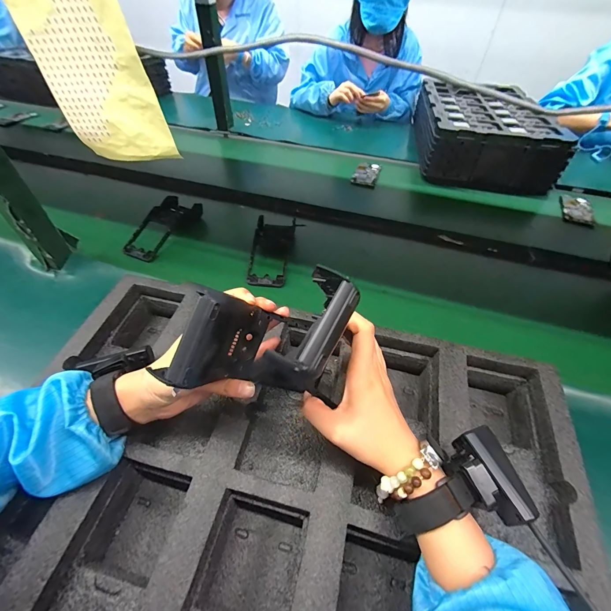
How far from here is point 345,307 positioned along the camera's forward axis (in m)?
0.209

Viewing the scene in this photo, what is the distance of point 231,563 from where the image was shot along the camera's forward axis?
314 millimetres

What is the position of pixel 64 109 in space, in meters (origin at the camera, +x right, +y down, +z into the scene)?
(-0.273, -0.222, 0.352)

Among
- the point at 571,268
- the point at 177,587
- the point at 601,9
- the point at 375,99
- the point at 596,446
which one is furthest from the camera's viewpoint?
the point at 601,9

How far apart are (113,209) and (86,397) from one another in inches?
29.43

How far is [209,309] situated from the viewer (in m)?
0.217

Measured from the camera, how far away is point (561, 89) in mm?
977

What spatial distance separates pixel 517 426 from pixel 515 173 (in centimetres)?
68.1

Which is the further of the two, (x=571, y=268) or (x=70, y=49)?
(x=571, y=268)

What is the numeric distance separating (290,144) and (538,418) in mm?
915

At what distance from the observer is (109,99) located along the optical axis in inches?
13.20

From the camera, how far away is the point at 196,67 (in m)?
1.466

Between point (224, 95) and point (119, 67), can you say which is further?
point (224, 95)

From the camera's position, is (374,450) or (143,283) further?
(143,283)

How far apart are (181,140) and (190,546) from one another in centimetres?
101.6

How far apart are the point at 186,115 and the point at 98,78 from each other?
3.610 ft

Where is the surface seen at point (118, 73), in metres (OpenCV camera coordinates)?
(-0.189, -0.235, 0.315)

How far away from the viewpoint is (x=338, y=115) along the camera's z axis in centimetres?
118.3

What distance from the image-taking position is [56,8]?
28.4 centimetres

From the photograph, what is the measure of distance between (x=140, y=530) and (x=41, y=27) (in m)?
0.511

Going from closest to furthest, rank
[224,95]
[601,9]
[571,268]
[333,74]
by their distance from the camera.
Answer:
1. [571,268]
2. [224,95]
3. [333,74]
4. [601,9]

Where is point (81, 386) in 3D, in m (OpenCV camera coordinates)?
(-0.210, 0.076, 0.292)

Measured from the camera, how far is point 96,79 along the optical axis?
1.062 ft
